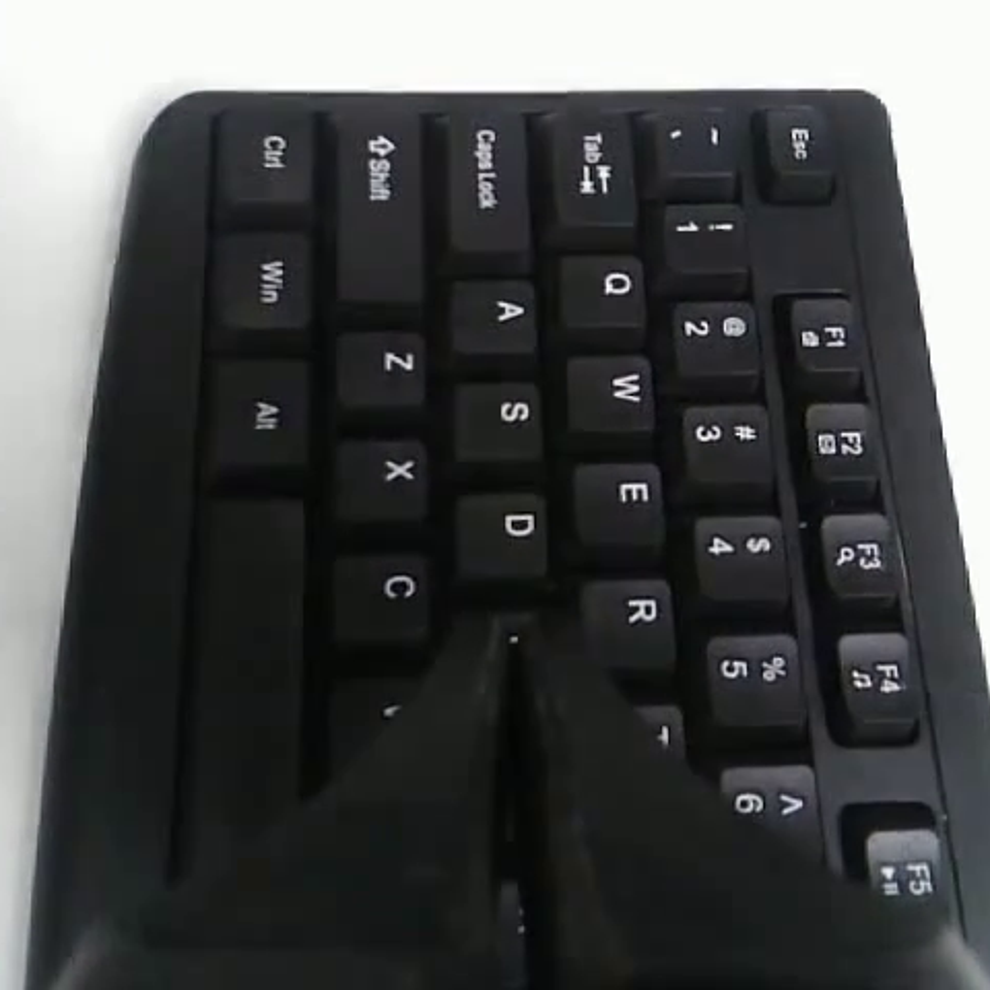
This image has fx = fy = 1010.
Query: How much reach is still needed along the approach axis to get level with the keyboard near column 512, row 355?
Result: 6.5 centimetres
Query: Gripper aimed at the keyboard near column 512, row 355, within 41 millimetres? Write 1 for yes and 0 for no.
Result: 1
